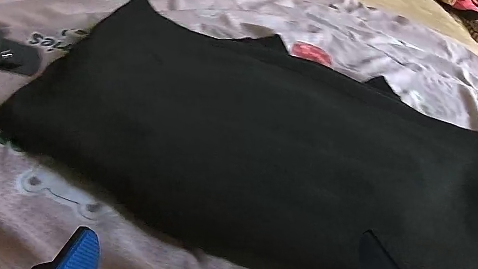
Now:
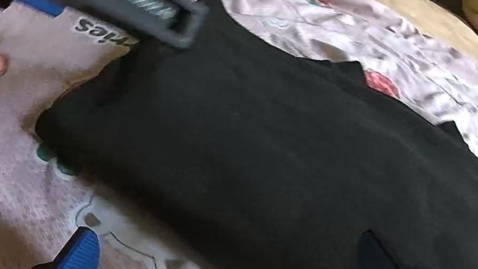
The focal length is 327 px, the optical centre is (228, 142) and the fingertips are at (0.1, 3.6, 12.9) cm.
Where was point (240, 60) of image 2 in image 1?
[160, 48]
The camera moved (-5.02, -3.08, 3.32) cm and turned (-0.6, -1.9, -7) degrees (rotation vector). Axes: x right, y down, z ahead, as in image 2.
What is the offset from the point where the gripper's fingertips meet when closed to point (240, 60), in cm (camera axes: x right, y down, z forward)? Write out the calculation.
In image 1: (160, 48)
Lens distortion: small
Corrected for the turn = (160, 48) rotated by (0.6, 1.9, 7) degrees = (183, 38)
Parallax in x = 183 - 240 = -57 px
Pixels from centre = 183 - 228 = -45 px
Depth = (focal length × move right - pixels from centre × move ahead) / parallax = (327 × (-5.02) - (-45) × 3.32) / (-57) = (-1641.54 - (-149.4)) / (-57) = -1492.14 / (-57) = 26.2 cm
Right of the camera ≈ 1.0 cm
Down from the camera ≈ -6.7 cm
Offset = (right, down, depth) - fingertips = (1.0, -6.7, 26.2) - (0.1, 3.6, 12.9) = (0.9, -10.3, 13.3) cm
Is that point where the fingertips would close? no
